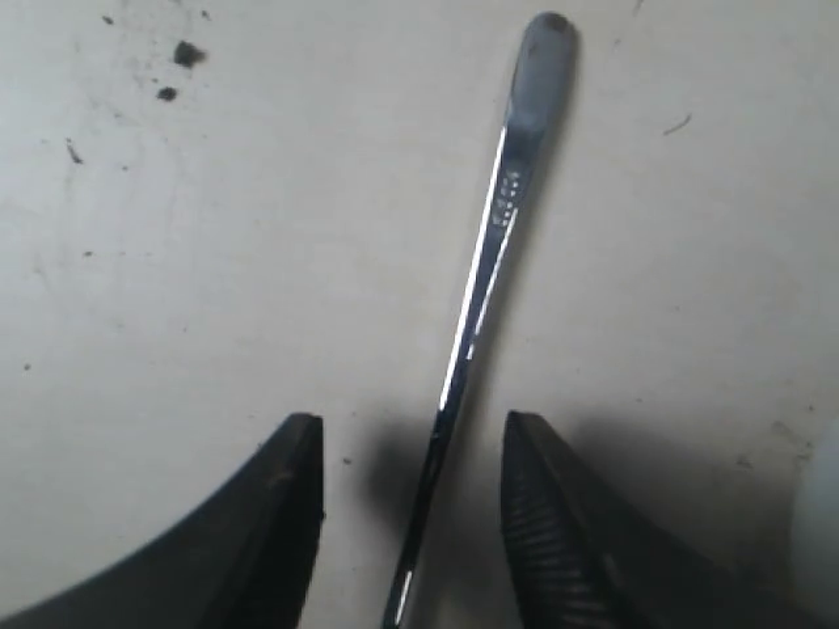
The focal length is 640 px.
Estimate the vertical offset, in the gripper's own frame, from the end-effector axis to the spoon at pixel (492, 256).
Up 3.0 centimetres.
which way to nudge the arm for the spoon at pixel (492, 256), left or right
Right.
Looking down the gripper's axis, how far ahead of the tips is the spoon at pixel (492, 256)?
About 3.2 centimetres.
